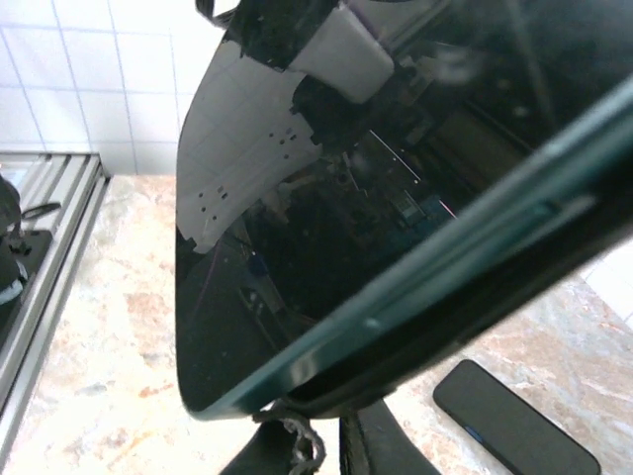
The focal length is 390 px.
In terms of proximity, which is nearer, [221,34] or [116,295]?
[116,295]

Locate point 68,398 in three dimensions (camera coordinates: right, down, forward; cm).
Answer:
(-22.8, 14.5, 34.6)

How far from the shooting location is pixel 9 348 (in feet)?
1.221

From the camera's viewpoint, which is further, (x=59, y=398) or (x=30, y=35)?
(x=30, y=35)

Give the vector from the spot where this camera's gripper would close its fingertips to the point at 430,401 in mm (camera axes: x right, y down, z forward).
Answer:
(111, 132, 300)

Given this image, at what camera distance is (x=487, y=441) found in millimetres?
359

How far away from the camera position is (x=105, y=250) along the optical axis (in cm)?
49.4

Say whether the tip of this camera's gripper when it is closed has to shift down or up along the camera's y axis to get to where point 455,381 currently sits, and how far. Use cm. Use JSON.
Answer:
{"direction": "down", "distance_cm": 11.7}

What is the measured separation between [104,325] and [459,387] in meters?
0.381

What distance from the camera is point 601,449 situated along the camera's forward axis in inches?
14.92

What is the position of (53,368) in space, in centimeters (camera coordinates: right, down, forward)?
(-25.4, 12.5, 36.5)

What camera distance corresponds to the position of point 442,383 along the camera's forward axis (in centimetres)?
40.3

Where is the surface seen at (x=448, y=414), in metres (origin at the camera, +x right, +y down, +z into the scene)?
(0.128, 0.176, 0.384)

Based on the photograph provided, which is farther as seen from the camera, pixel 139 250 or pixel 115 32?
pixel 115 32

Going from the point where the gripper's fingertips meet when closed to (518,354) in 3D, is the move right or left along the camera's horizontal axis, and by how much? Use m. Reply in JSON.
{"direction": "right", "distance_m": 0.234}

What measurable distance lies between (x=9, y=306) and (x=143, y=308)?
13.3cm

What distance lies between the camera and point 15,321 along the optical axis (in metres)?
0.398

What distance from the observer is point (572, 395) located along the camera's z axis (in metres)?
0.422

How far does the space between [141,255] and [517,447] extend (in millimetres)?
470

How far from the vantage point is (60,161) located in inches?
25.03

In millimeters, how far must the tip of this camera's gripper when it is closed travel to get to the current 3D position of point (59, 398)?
362

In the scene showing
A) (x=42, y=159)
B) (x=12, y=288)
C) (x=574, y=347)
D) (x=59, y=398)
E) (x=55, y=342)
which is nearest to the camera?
(x=59, y=398)

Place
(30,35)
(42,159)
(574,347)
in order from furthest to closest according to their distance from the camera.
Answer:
(42,159) → (30,35) → (574,347)

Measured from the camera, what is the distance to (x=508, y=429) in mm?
371

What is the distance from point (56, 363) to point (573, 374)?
55.4 centimetres

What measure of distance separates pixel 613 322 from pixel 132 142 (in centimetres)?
79.2

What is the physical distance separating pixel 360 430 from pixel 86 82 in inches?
27.44
